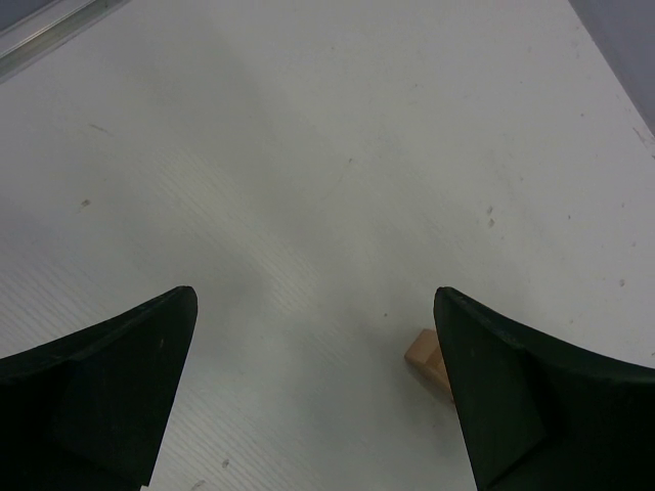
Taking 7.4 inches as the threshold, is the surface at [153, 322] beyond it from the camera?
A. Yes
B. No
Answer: B
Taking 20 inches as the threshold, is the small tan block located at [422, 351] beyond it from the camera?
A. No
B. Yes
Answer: A
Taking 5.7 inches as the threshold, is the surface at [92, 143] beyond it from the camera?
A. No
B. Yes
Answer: B
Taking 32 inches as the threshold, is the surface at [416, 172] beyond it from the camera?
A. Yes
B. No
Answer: B
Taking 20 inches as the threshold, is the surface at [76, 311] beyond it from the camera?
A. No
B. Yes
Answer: A
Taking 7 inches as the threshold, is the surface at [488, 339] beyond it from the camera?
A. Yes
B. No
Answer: B
